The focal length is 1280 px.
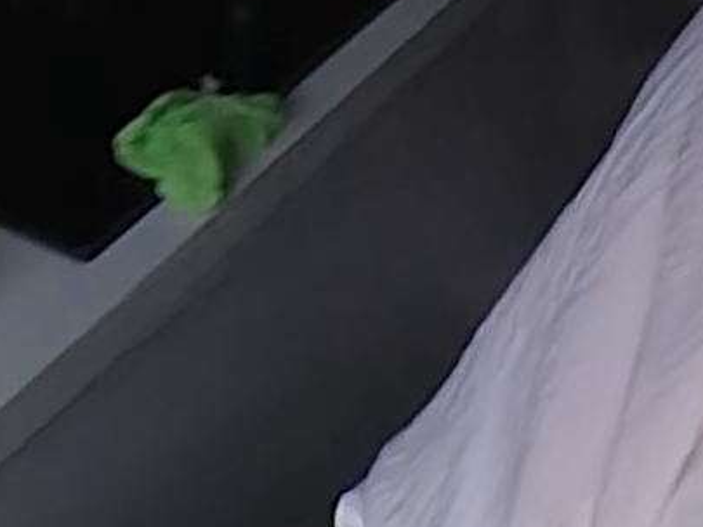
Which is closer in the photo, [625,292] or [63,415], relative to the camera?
[625,292]

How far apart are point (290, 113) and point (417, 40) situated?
0.518 feet

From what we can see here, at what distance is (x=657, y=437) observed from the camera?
256mm

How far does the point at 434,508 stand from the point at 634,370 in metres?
0.132

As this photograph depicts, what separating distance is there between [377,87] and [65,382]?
1.170 feet

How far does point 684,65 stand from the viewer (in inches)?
10.68

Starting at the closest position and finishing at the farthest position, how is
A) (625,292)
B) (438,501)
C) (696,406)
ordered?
(696,406), (625,292), (438,501)

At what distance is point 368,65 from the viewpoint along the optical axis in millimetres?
1048

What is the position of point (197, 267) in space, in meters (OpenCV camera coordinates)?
(-0.114, 0.003, 0.935)

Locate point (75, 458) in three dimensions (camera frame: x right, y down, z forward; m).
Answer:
(-0.204, 0.144, 0.922)

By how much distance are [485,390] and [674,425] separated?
0.110m

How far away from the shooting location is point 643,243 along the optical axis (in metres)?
0.270

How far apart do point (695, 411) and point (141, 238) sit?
68.3 cm

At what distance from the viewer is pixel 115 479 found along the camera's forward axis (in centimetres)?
98.8

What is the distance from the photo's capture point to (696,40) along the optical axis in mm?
273

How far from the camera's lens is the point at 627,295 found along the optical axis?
0.272 meters

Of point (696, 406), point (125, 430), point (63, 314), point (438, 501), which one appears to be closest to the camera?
point (696, 406)

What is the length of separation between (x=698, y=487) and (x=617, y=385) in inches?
1.08

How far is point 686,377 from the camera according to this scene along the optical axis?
0.809ft

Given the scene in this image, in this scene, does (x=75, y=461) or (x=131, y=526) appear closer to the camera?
(x=75, y=461)

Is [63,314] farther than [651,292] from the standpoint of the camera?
Yes

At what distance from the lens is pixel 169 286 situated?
90.8 cm

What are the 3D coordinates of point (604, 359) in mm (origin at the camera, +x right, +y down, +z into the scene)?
(53, 21, 277)
